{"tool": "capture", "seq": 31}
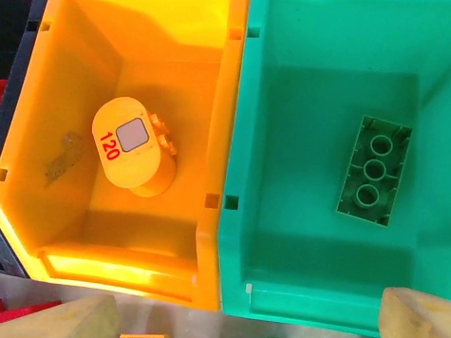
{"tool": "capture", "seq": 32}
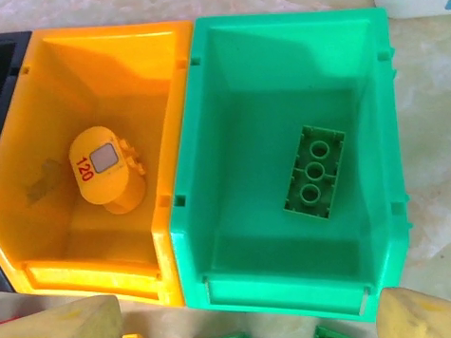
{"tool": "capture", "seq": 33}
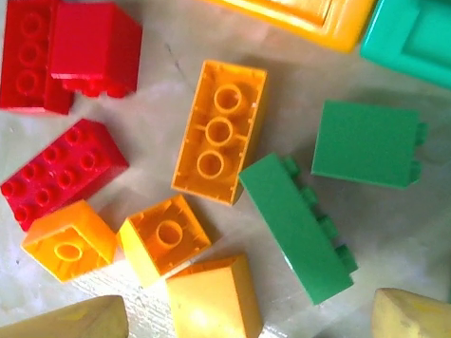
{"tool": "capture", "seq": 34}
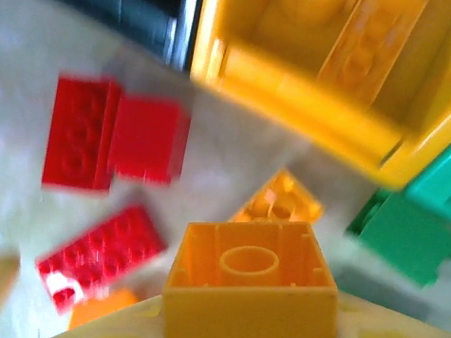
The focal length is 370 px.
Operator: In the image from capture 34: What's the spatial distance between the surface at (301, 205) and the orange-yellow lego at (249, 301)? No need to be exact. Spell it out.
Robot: one hundred twenty-nine millimetres
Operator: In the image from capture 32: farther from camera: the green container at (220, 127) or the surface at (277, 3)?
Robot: the surface at (277, 3)
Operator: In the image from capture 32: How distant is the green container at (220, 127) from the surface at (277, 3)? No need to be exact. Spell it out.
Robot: one hundred forty-two millimetres
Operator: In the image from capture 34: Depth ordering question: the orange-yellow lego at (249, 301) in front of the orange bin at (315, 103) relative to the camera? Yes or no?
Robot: yes
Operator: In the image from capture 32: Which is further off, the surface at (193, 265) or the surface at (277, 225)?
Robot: the surface at (277, 225)
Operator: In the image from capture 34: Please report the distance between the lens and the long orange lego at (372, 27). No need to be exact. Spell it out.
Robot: one hundred eighty-nine millimetres
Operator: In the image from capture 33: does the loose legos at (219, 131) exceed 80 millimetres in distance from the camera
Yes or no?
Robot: yes
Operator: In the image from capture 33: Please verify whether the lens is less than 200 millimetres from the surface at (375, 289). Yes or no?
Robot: yes
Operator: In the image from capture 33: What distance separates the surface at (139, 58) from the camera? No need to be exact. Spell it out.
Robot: two hundred eleven millimetres
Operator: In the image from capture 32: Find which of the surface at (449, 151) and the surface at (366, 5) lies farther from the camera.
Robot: the surface at (366, 5)
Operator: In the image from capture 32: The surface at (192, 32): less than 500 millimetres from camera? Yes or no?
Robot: yes
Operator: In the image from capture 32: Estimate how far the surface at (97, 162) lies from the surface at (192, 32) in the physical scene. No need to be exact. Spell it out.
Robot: one hundred fifteen millimetres
